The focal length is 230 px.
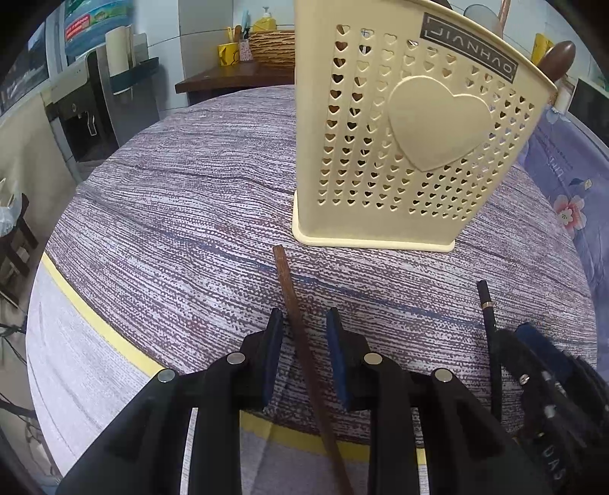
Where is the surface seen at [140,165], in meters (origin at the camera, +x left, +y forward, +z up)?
(0.200, 0.217, 0.110)

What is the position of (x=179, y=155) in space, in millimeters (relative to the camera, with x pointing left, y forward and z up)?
(146, 225, 115)

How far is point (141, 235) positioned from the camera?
0.509 feet

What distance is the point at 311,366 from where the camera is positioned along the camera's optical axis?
0.374 feet

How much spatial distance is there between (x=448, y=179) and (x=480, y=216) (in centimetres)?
13.5

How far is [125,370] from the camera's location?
0.098 m

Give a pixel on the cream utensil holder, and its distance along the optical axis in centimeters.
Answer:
(410, 144), 9.3 centimeters

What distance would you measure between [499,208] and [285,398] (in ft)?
0.977

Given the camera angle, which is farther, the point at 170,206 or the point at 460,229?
the point at 170,206

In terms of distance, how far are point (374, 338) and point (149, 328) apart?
137 millimetres

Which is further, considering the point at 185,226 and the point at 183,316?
the point at 185,226

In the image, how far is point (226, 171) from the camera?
20.5 cm

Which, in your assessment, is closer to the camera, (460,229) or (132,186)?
(460,229)

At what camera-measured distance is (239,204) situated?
179 mm

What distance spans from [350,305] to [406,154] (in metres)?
0.090

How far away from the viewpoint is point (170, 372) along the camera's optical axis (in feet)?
0.215

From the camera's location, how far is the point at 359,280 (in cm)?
14.5

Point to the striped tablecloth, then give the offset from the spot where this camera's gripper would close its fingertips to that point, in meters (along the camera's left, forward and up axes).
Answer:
[182, 213], offset (0.100, 0.040, 0.069)

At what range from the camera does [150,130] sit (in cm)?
27.8
